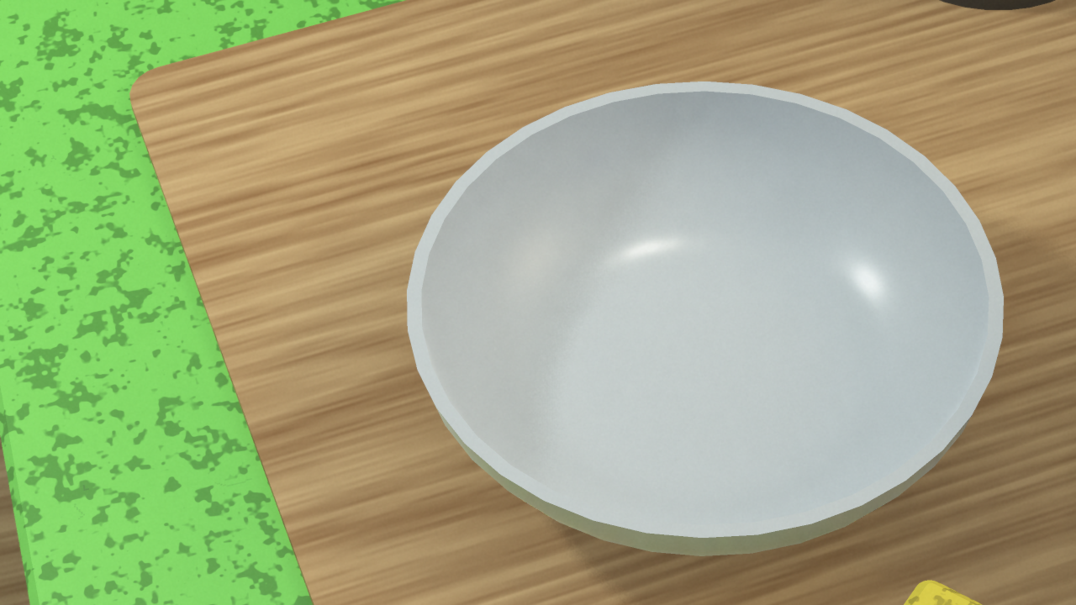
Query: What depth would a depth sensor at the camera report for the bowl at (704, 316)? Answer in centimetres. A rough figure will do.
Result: Its depth is about 60cm.
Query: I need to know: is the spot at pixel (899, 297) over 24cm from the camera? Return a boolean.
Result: true
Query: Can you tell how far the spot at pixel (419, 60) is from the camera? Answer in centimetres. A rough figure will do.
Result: Estimated at 66cm.
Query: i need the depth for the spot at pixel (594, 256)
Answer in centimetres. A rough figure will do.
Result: Roughly 61cm from the viewpoint.
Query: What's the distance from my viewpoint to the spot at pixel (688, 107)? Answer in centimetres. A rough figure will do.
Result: About 61cm.
